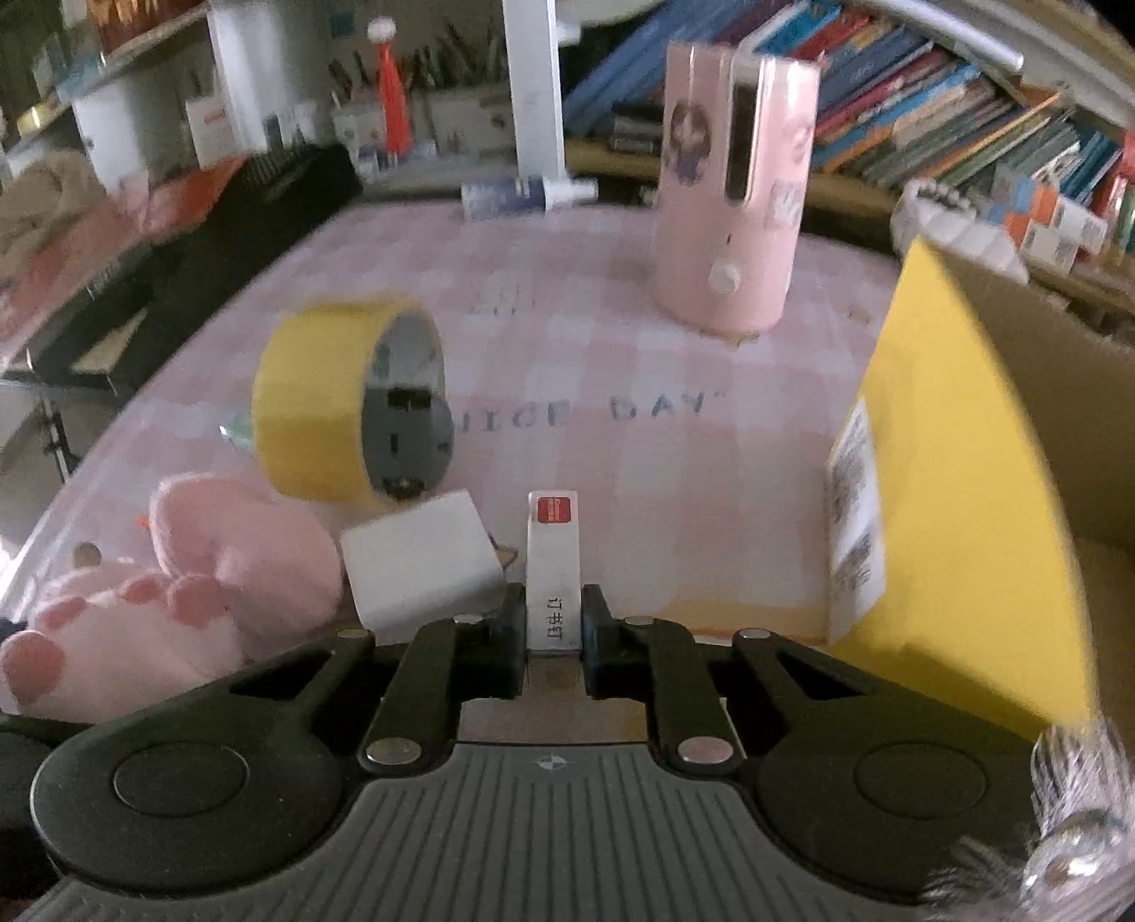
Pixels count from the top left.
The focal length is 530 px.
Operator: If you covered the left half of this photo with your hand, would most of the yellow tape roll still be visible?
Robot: No
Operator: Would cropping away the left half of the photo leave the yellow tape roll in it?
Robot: No
